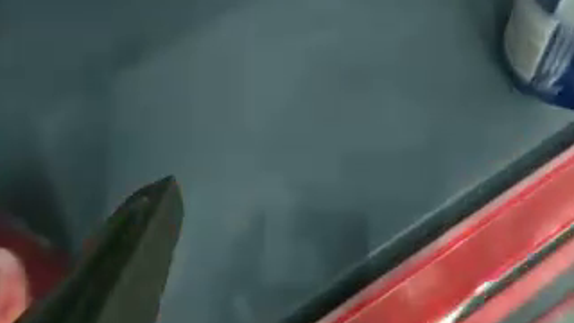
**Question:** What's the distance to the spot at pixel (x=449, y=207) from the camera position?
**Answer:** 22.4 centimeters.

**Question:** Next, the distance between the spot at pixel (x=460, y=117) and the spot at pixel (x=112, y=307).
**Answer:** 18.4 centimeters.

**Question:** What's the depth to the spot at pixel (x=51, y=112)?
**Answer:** 27.3 centimeters.

